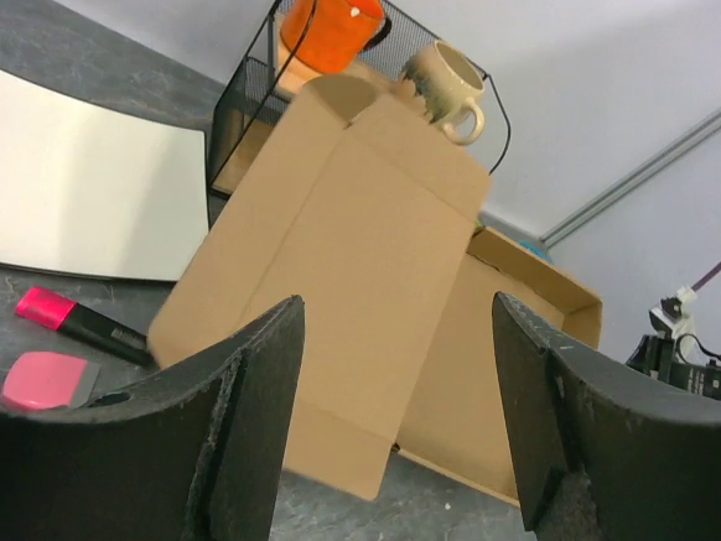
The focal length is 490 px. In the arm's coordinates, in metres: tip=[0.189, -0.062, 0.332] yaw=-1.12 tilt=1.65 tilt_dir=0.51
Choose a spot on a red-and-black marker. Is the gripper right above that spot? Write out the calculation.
Red-and-black marker: pixel (42, 306)
Spot straight below the gripper: (107, 540)
Error right in the picture ~ -0.109 m
Error up in the picture ~ 0.140 m
Picture right, in the arm's axes = (cos(yaw), sin(yaw)) = (cos(-1.12), sin(-1.12)) = (0.436, -0.900)
Picture up, in the arm's axes = (-sin(yaw), cos(yaw)) = (0.900, 0.436)
Move = error right * picture right + error up * picture up = -0.109 * (0.436, -0.900) + 0.140 * (0.900, 0.436) = (0.078, 0.159) m
Target = tip + move = (0.189, -0.062) + (0.078, 0.159) = (0.267, 0.097) m
Distance to move = sqrt(0.078**2 + 0.159**2) = 0.177 m
Lined up (within 0.02 m)? 0.177 >= 0.02, so no
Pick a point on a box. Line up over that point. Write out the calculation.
Box: pixel (351, 214)
Spot straight below the gripper: (107, 540)
Error right in the picture ~ 0.066 m
Error up in the picture ~ 0.230 m
Picture right, in the arm's axes = (cos(yaw), sin(yaw)) = (cos(-1.12), sin(-1.12)) = (0.436, -0.900)
Picture up, in the arm's axes = (-sin(yaw), cos(yaw)) = (0.900, 0.436)
Move = error right * picture right + error up * picture up = 0.066 * (0.436, -0.900) + 0.230 * (0.900, 0.436) = (0.236, 0.041) m
Target = tip + move = (0.189, -0.062) + (0.236, 0.041) = (0.425, -0.021) m
Distance to move = sqrt(0.236**2 + 0.041**2) = 0.240 m
Already lined up (within 0.02 m)? 0.240 >= 0.02, so no
